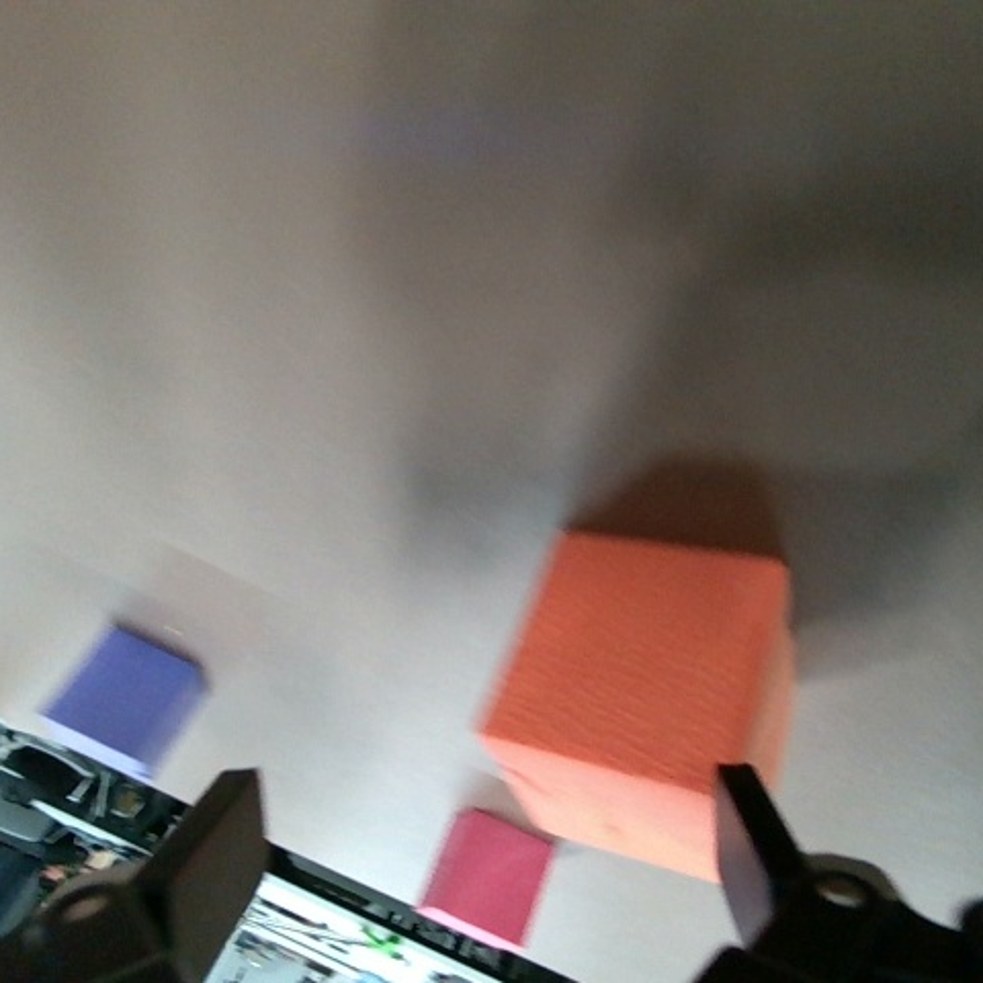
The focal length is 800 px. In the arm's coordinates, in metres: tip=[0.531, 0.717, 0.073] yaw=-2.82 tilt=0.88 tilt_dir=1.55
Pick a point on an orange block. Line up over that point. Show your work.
Orange block: at (652, 687)
Where the gripper would land: (533, 683)
Offset right in the image: about 0.025 m
Offset up in the image: about 0.005 m
Image right, in the arm's axes = (cos(yaw), sin(yaw)) = (cos(-2.82), sin(-2.82)) = (-0.949, -0.316)
Image up, in the arm's axes = (-sin(yaw), cos(yaw)) = (0.316, -0.949)
Move = offset right * image right + offset up * image up = 0.025 * (-0.949, -0.316) + 0.005 * (0.316, -0.949) = (-0.022, -0.013) m
Target = tip + move = (0.531, 0.717) + (-0.022, -0.013) = (0.509, 0.704) m
Distance to move = sqrt((-0.022)^2 + (-0.013)^2) = 0.026 m
Lined up before the move (within 0.02 m)? 0.026 >= 0.02, so no
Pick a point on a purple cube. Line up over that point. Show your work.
Purple cube: at (125, 695)
Where the gripper would land: (533, 683)
Offset right in the image: about -0.255 m
Offset up in the image: about -0.255 m
Image right, in the arm's axes = (cos(yaw), sin(yaw)) = (cos(-2.82), sin(-2.82)) = (-0.949, -0.316)
Image up, in the arm's axes = (-sin(yaw), cos(yaw)) = (0.316, -0.949)
Move = offset right * image right + offset up * image up = -0.255 * (-0.949, -0.316) + (-0.255) * (0.316, -0.949) = (0.161, 0.323) m
Target = tip + move = (0.531, 0.717) + (0.161, 0.323) = (0.692, 1.040) m
Distance to move = sqrt(0.161^2 + 0.323^2) = 0.361 m
Lined up before the move (within 0.02 m)? 0.361 >= 0.02, so no
